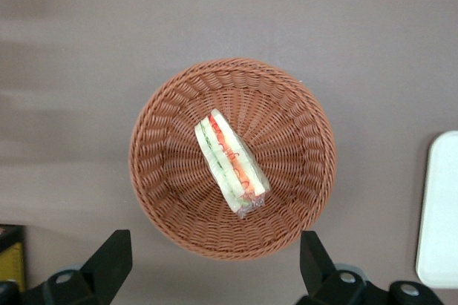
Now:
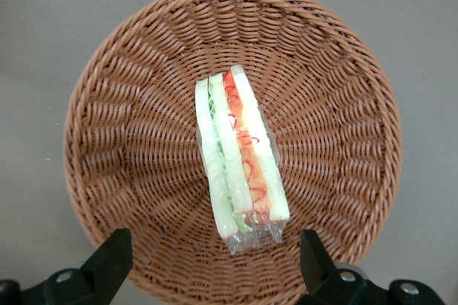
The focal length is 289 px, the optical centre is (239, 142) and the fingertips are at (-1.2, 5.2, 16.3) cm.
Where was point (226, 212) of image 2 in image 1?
[232, 199]
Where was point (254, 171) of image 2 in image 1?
[240, 173]
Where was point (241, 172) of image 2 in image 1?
[234, 175]
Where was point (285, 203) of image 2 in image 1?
[261, 184]
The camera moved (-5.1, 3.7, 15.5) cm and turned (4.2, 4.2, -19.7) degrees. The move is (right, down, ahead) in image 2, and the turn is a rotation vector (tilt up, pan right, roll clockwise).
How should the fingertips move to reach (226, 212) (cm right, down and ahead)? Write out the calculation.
Match in image 1: (232, 199)
Lens distortion: small
With the camera's turn undone = (232, 199) rotated by (-4.2, -4.2, 19.7) degrees = (188, 212)
Shift in x = 188 - 226 = -38 px
Pixels from centre = 188 - 239 = -51 px
Depth = (focal length · move right - pixels from centre · move ahead) / shift = (289 · (-5.1) - (-51) · 15.5) / (-38) = (-1473.9 - (-790.5)) / (-38) = -683.4 / (-38) = 18.0 cm
Right of the camera = (x - centre x) · depth / focal length = (226 - 239) · 18.0 / 289 = -0.8 cm
Down from the camera = (y - centre y) · depth / focal length = (212 - 142) · 18.0 / 289 = 4.4 cm
From the fingertips = (right, down, depth) - fingertips = (-0.8, 4.4, 18.0) - (-1.2, 5.2, 16.3) = (0.4, -0.8, 1.7) cm
Between the fingers? no
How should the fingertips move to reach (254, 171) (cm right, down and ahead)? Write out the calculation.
Match in image 1: (240, 173)
Lens distortion: small
With the camera's turn undone = (240, 173) rotated by (-4.2, -4.2, 19.7) degrees = (205, 189)
Shift in x = 205 - 254 = -49 px
Pixels from centre = 205 - 239 = -34 px
Depth = (focal length · move right - pixels from centre · move ahead) / shift = (289 · (-5.1) - (-34) · 15.5) / (-49) = (-1473.9 - (-527)) / (-49) = -946.9 / (-49) = 19.3 cm
Right of the camera = (x - centre x) · depth / focal length = (254 - 239) · 19.3 / 289 = 1.0 cm
Down from the camera = (y - centre y) · depth / focal length = (171 - 142) · 19.3 / 289 = 1.9 cm
From the fingertips = (right, down, depth) - fingertips = (1.0, 1.9, 19.3) - (-1.2, 5.2, 16.3) = (2.2, -3.3, 3.0) cm
Between the fingers? no
